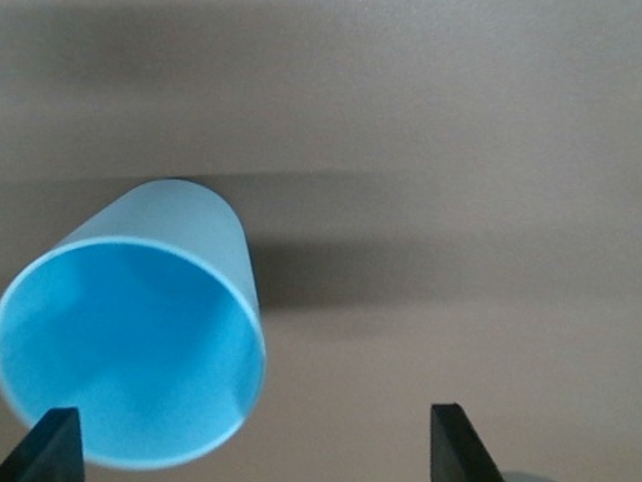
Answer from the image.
(1) Where in the image do you see the sky-blue cup, and how far from the camera (in inches)?
Solution: <171, 274>, 9.4 in
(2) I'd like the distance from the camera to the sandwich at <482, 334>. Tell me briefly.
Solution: I can't tell, because I don't see any sandwich.
(3) distance from camera to the spot at <541, 303>? Tell me briefly.
Solution: 10.2 in.
(4) Of the spot at <309, 467> and the spot at <369, 270>, which is a longer way from the camera? Tell me briefly.
Solution: The spot at <309, 467> is the more distant one.
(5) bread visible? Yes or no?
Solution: No
